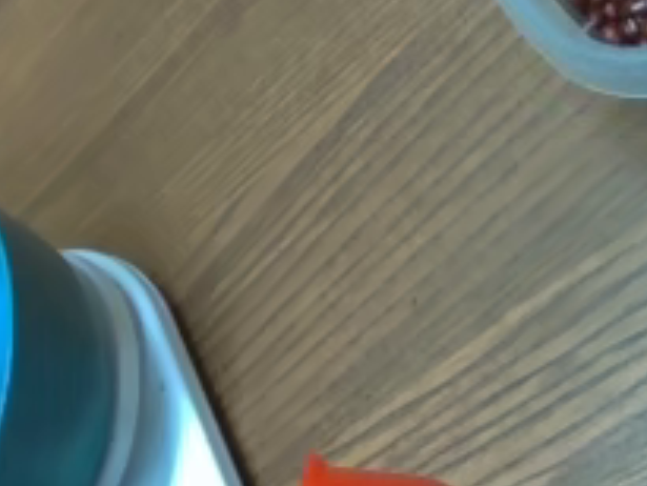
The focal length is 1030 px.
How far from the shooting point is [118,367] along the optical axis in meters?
0.379

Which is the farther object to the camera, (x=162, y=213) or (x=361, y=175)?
(x=162, y=213)

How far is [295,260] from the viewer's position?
0.401 m

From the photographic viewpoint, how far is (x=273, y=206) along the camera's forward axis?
41.7 centimetres

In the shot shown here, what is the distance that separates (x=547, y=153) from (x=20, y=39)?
33.6 cm

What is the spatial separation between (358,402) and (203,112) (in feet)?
0.537

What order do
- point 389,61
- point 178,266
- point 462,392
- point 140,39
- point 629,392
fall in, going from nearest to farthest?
point 629,392 < point 462,392 < point 389,61 < point 178,266 < point 140,39

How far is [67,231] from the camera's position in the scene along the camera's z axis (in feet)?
1.614

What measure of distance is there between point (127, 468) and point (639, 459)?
188mm

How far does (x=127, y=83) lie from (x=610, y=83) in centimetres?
28.8

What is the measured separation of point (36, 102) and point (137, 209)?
0.114 m

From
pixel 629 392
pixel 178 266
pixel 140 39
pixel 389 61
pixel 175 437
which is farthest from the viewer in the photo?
pixel 140 39

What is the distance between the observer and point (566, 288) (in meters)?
0.329

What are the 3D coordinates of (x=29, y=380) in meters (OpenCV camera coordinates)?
(-0.094, 0.044, 0.326)

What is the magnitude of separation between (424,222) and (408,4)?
0.093m

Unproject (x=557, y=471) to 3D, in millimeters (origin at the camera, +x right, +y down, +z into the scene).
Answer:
(71, 70, 311)

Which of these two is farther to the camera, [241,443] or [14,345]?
[241,443]

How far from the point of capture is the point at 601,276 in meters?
0.323

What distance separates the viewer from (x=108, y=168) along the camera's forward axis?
486 millimetres

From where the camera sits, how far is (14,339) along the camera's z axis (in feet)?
1.059

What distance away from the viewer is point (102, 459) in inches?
14.51

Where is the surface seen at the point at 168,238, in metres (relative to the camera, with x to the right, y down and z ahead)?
(-0.068, -0.002, 0.447)

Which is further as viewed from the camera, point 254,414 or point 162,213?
point 162,213
